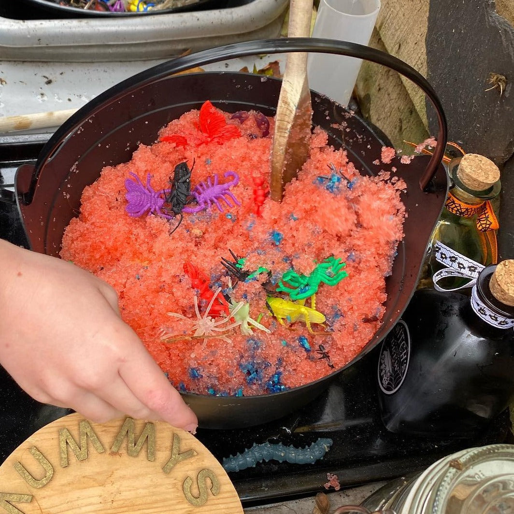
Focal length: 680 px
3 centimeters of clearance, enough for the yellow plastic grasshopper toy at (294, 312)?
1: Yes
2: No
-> 1
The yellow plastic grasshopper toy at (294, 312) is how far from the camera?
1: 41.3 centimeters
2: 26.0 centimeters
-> 1
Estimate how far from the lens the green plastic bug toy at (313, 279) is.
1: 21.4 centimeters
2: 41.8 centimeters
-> 2
